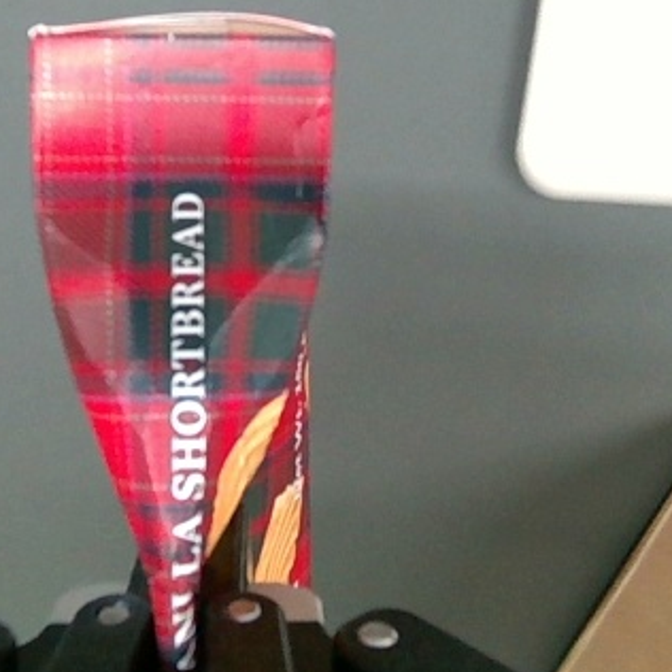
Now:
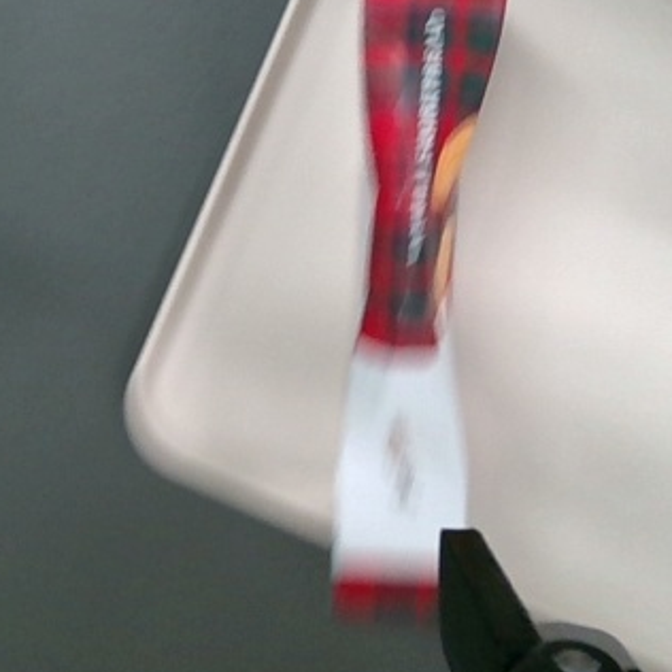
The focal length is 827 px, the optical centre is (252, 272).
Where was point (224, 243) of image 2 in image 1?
[553, 36]
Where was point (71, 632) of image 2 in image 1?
[511, 338]
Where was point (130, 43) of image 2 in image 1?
out of view
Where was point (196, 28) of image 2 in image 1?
out of view
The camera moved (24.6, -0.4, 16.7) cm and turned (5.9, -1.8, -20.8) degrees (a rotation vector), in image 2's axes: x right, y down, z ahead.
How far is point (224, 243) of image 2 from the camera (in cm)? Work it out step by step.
Same point in image 1: (553, 36)
Lens distortion: small
Corrected for the turn = (553, 36) rotated by (-5.9, 1.8, 20.8) degrees = (626, 247)
Disparity in x = 626 − 224 = 402 px
Pixels from centre = 626 − 252 = 374 px
Depth = (focal length × move right − pixels from centre × move ahead) / disparity = (827 × 24.6 − 374 × 16.7) / 402 = (20344.2 − 6245.8) / 402 = 14098.4 / 402 = 35.1 cm
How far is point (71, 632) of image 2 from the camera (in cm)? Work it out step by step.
Same point in image 1: (511, 338)
Lens distortion: small
Corrected for the turn = (511, 338) rotated by (-5.9, 1.8, 20.8) degrees = (487, 520)
Disparity in x = 487 − 71 = 416 px
Pixels from centre = 487 − 252 = 235 px
Depth = (focal length × move right − pixels from centre × move ahead) / disparity = (827 × 24.6 − 235 × 16.7) / 416 = (20344.2 − 3924.5) / 416 = 16419.7 / 416 = 39.5 cm
